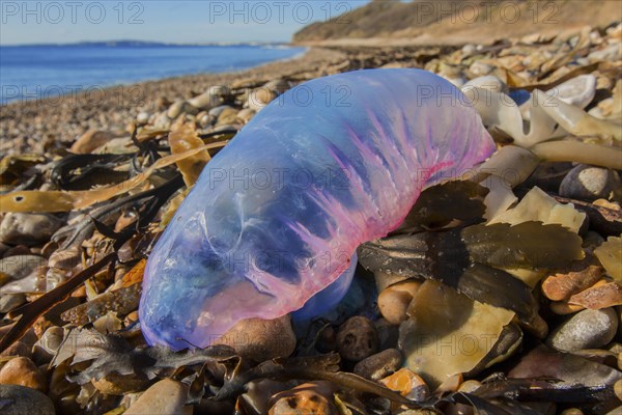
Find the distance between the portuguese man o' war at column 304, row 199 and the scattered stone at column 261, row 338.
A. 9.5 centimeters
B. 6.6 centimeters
B. 6.6 centimeters
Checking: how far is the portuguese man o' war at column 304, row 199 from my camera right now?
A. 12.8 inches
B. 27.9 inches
A. 12.8 inches
